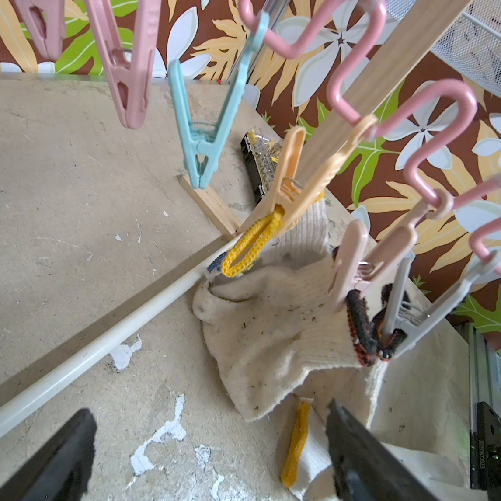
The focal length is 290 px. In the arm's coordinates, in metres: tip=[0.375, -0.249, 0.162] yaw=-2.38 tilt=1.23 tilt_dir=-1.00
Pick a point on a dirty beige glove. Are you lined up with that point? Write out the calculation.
Dirty beige glove: pixel (276, 326)
Where the gripper would land if it went straight down: (113, 476)
Gap right in the image ~ 0.080 m
Gap up in the image ~ 0.080 m
Image right, in the arm's axes = (cos(yaw), sin(yaw)) = (cos(-2.38), sin(-2.38)) = (-0.724, -0.690)
Image up, in the arm's axes = (-sin(yaw), cos(yaw)) = (0.690, -0.724)
Move = gap right * image right + gap up * image up = 0.080 * (-0.724, -0.690) + 0.080 * (0.690, -0.724) = (-0.003, -0.113) m
Goal = tip + move = (0.375, -0.249) + (-0.003, -0.113) = (0.372, -0.362) m
Length of the move = sqrt((-0.003)**2 + (-0.113)**2) = 0.113 m
Lined up (within 0.02 m)? 0.113 >= 0.02, so no
